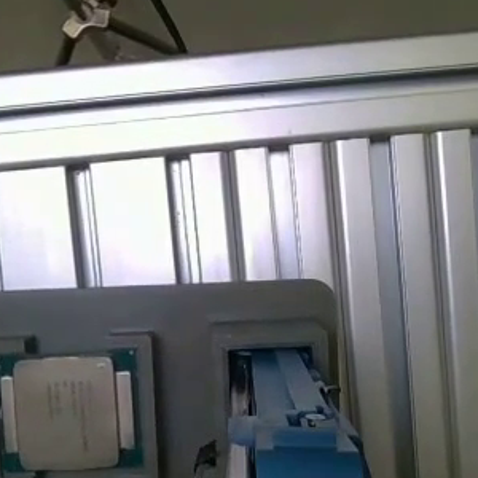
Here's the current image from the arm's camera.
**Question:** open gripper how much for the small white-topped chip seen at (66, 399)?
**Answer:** 3.7 centimeters

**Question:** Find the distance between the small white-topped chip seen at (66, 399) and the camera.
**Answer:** Somewhere near 23.0 centimeters.

